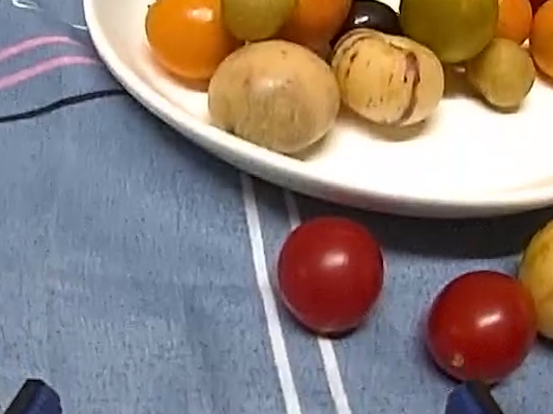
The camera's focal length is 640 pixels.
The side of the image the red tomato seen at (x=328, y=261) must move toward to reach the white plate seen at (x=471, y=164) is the right.
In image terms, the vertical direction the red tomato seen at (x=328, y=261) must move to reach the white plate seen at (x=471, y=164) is up.
